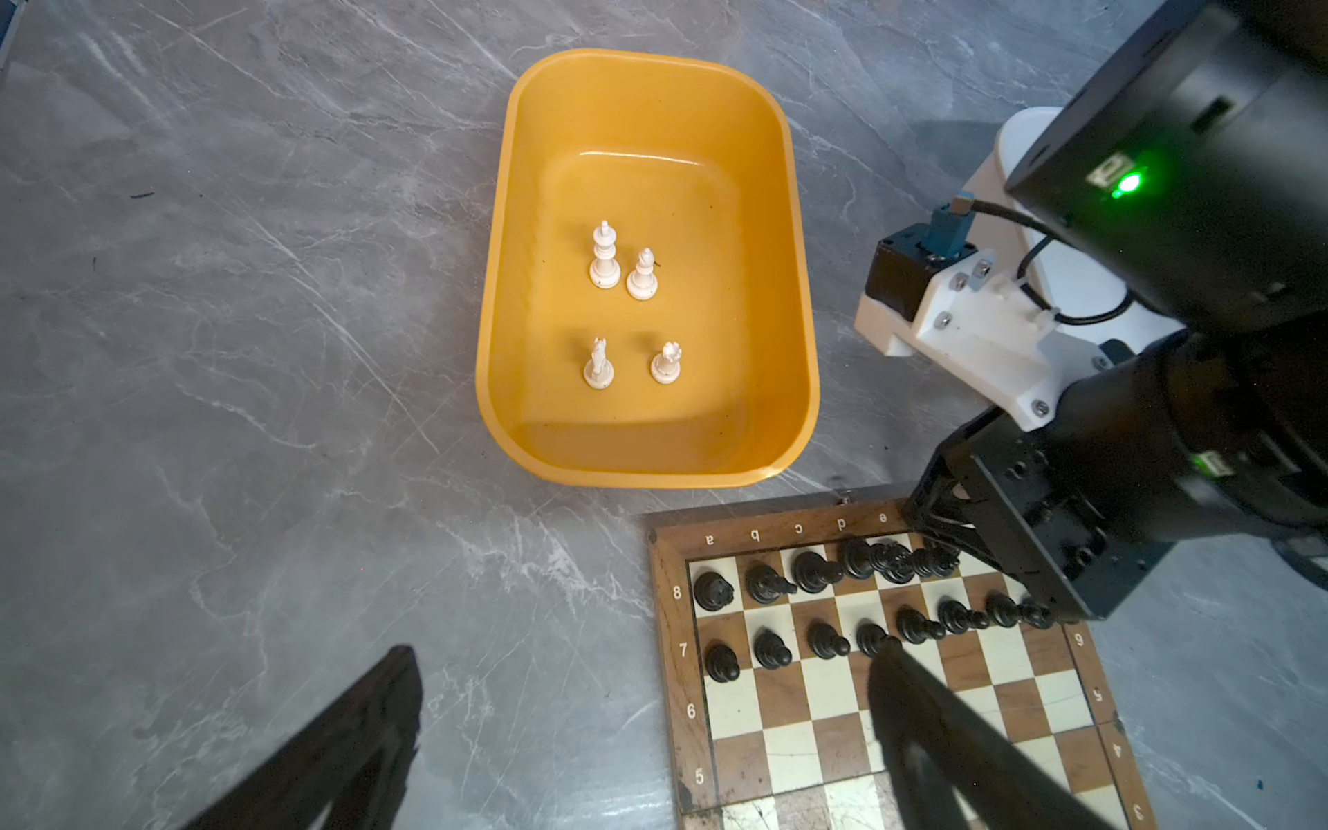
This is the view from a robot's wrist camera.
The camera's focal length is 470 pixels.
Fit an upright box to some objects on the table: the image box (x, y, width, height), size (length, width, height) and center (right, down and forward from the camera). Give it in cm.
yellow plastic tray: [477, 50, 343, 438], [24.3, 16.4, 6.4], [-1.0, -7.7, 27.5] cm

